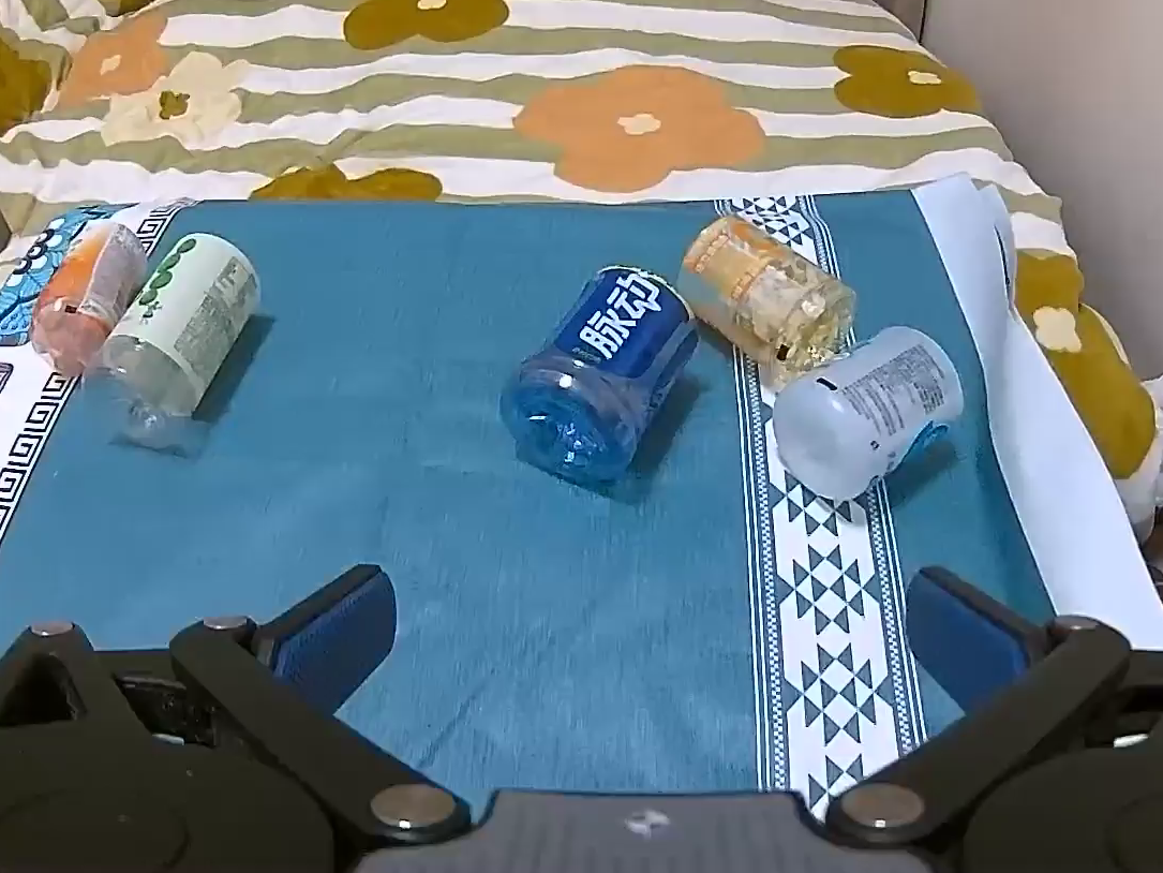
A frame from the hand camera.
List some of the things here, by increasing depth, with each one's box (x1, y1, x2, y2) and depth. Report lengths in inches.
- translucent white plastic bottle: [773, 326, 964, 502], 13.2 in
- blue plastic bottle: [501, 266, 698, 485], 13.3 in
- translucent white plastic bottle: [100, 234, 259, 448], 13.7 in

